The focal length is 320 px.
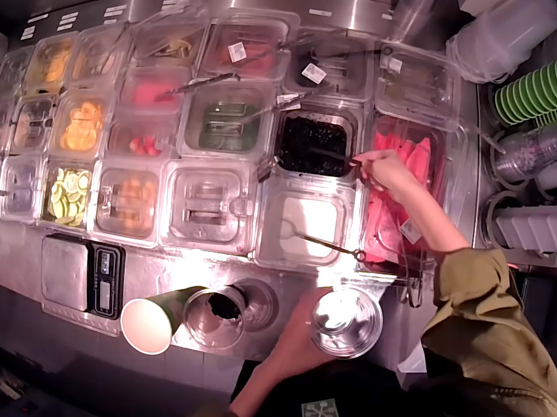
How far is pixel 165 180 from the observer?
55.2cm

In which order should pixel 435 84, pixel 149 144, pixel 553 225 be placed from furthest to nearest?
pixel 149 144
pixel 435 84
pixel 553 225

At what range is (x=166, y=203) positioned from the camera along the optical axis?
552 millimetres

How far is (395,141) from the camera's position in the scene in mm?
559

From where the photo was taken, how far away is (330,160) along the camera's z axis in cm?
61.5

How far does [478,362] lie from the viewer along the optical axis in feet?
0.830

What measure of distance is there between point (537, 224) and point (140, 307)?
66.8cm

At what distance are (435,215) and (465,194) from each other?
0.735 ft

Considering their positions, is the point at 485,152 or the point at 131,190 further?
the point at 131,190

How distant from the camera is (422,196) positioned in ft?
1.325

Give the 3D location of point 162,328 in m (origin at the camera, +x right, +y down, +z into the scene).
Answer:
(-0.170, 0.172, 0.412)

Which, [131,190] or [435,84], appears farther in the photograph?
[131,190]

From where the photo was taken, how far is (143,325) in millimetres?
414

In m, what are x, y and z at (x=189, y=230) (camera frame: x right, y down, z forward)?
(-0.160, 0.038, 0.549)

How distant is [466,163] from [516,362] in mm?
429

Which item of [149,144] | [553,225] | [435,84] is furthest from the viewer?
[149,144]

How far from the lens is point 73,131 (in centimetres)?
60.9

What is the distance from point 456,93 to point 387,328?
1.671ft

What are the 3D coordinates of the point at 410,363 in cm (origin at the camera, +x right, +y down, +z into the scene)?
(26.7, 31.3, 54.2)

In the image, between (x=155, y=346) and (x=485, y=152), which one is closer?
(x=155, y=346)

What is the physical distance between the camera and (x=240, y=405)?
0.368 metres

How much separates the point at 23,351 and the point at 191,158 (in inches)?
71.86

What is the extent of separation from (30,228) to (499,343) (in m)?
0.893
